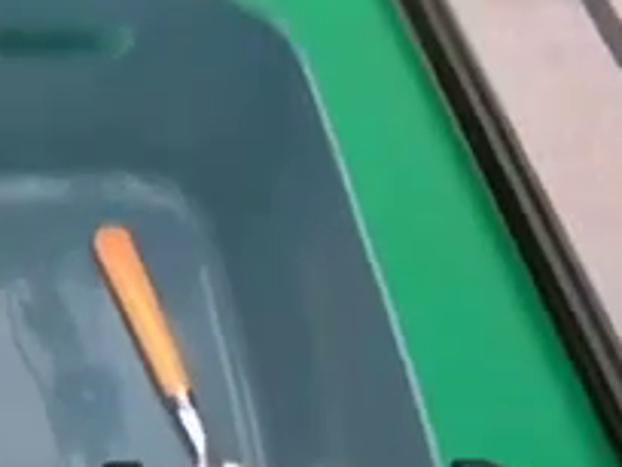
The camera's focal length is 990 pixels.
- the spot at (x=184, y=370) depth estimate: 0.44 metres
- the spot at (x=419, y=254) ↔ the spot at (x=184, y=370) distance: 0.16 metres
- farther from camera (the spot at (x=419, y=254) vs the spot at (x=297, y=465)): The spot at (x=419, y=254)
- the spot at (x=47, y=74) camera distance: 0.44 metres
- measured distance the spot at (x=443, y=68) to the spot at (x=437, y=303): 0.16 metres
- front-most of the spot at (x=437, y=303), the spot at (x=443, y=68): The spot at (x=437, y=303)
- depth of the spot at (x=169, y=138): 0.48 metres
